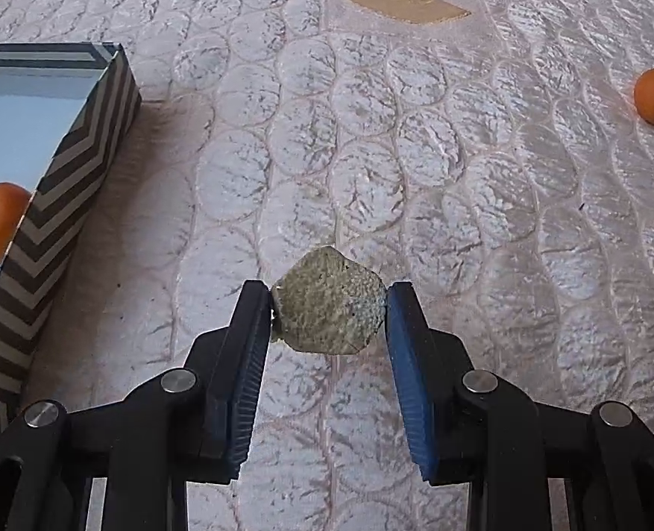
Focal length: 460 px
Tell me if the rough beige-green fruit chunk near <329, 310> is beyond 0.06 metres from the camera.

Yes

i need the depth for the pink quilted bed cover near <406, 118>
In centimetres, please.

20.0

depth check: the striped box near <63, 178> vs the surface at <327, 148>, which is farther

surface at <327, 148>

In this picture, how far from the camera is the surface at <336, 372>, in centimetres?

15.2

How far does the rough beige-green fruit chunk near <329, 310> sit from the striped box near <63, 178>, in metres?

0.108

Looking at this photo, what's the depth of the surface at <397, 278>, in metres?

0.166

